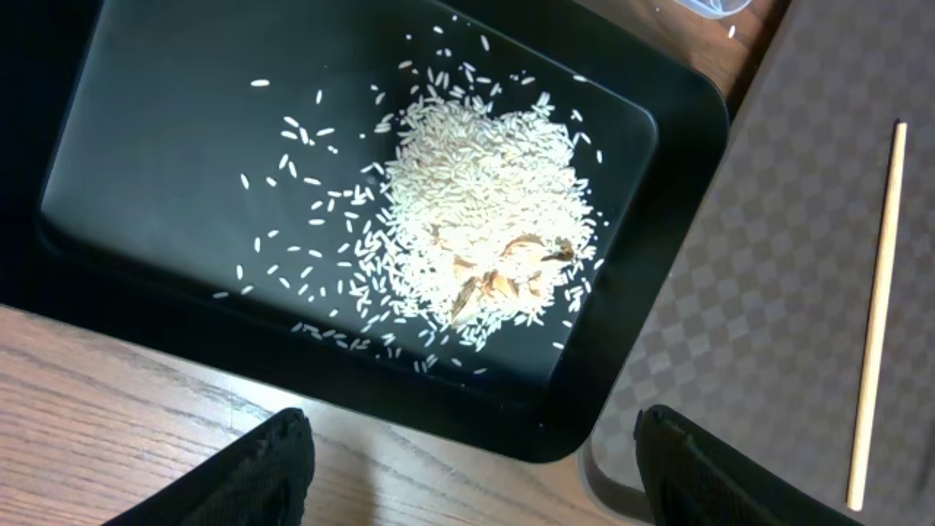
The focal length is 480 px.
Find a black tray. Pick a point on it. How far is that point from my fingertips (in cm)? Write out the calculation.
Where the fingertips would meet: pixel (466, 431), depth ≈ 9.5 cm
Black tray: pixel (85, 276), depth ≈ 20.3 cm
Ahead = object depth − fingertip depth = 20.3 − 9.5 = 10.8 cm
Right of the fingertips ≈ -16.6 cm
Down from the fingertips ≈ -2.8 cm
Total distance = √(ahead² + right² + down²) = √(10.8² + (-16.6)² + (-2.8)²) = 20.0 cm
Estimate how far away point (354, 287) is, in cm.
22.7
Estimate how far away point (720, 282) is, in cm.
26.1
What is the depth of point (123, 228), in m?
0.206
